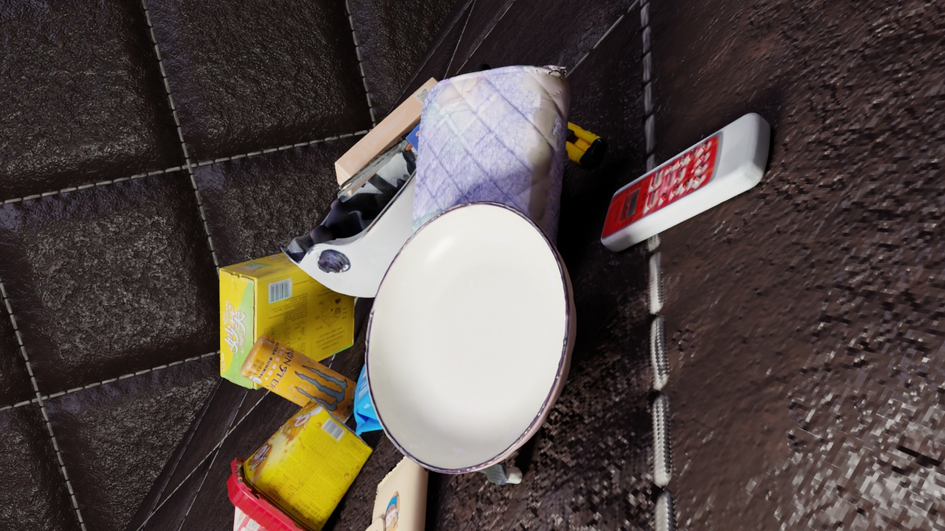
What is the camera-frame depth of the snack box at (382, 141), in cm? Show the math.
Edges: (336, 178), (436, 83)
True size across the view ≈ 16.5 cm
Size in the image = √((436 - 336)² + (178 - 83)²) = 138 px
Focal length ≈ 680 px
Distance = focal length · true size / size in the image = 680 · 16.5 / 138 = 81.3 cm
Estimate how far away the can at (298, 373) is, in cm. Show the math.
Edges: (248, 353), (352, 406)
True size across the view ≈ 14.8 cm
Size in the image = √((352 - 248)² + (406 - 353)²) = 117 px
Distance = focal length · true size / size in the image = 680 · 14.8 / 117 = 86.0 cm
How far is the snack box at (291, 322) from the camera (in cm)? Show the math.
Edges: (259, 258), (258, 388)
True size across the view ≈ 18.5 cm
Size in the image = √((259 - 258)² + (388 - 258)²) = 130 px
Distance = focal length · true size / size in the image = 680 · 18.5 / 130 = 96.8 cm
